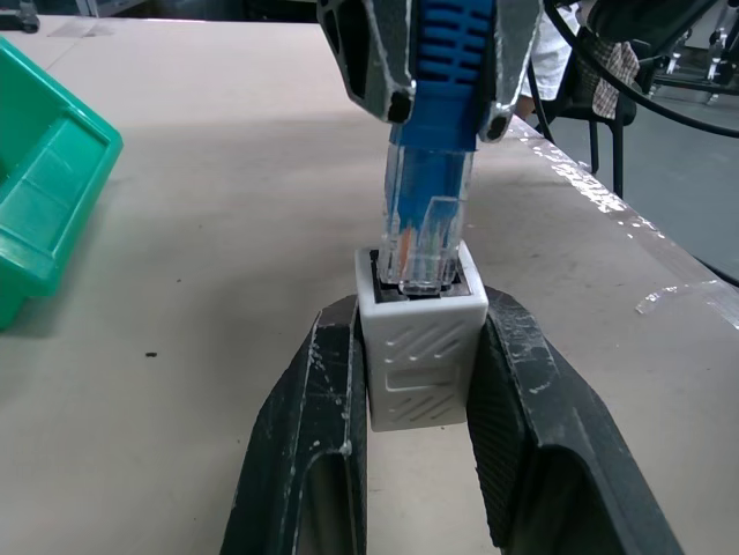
Between the spot at pixel (612,390) and the white coupler @ (422,353), which is further from where the shot was taken?
the spot at pixel (612,390)

How much deeper does the spot at pixel (6,387) sit in the image than the spot at pixel (531,393)? I need it in inches.
3.0 inches

Tell me if the spot at pixel (82,357) is nearer to the camera than 10 inches. (yes/no)
yes

1 inch — is the spot at pixel (535,348) closer than that to the camera? (yes/no)
no

How far off is the spot at pixel (17,490) from whoever took this picture? I need it in inches.
4.5 inches

